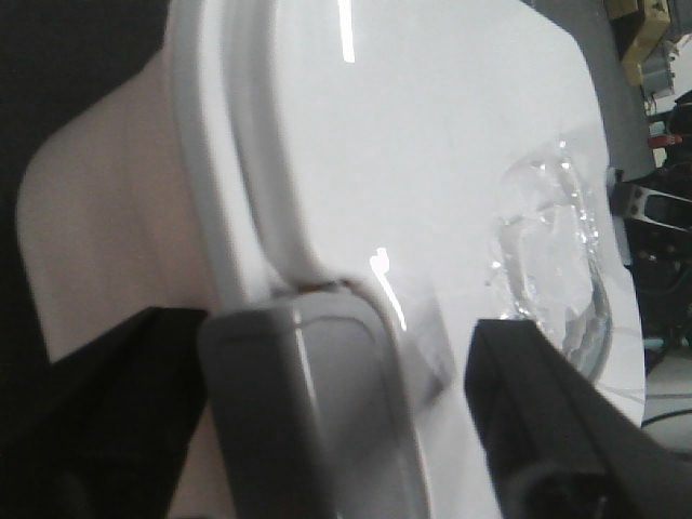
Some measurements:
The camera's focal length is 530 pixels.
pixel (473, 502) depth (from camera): 129 mm.
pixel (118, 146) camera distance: 117 mm.
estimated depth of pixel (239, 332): 80 mm.
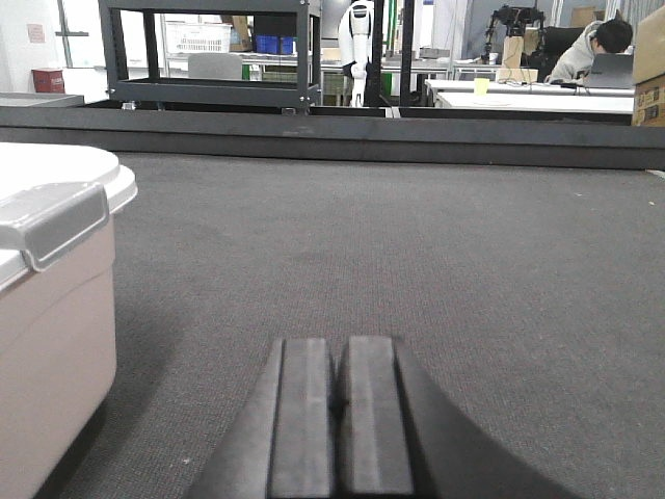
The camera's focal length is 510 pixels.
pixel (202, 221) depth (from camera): 652 mm.
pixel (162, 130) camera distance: 992 mm.
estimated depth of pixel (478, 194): 778 mm.
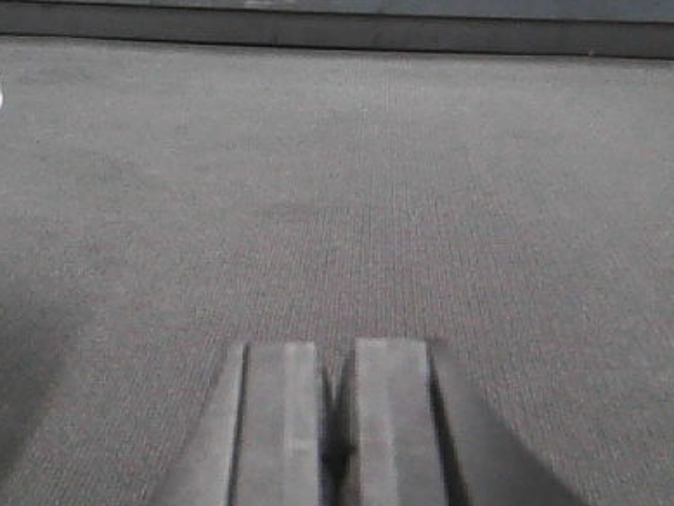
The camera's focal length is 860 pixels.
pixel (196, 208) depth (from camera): 547 mm.
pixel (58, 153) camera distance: 638 mm.
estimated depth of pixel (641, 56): 937 mm.
